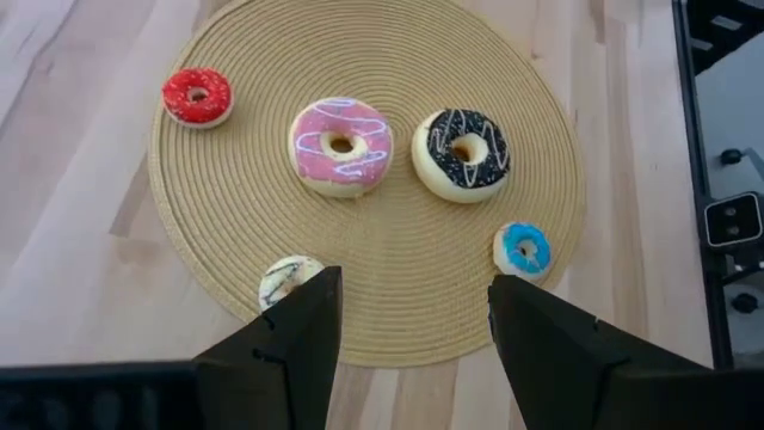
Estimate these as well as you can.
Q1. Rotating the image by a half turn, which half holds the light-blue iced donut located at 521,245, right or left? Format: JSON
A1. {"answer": "left"}

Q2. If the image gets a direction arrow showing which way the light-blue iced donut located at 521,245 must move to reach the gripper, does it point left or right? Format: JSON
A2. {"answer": "left"}

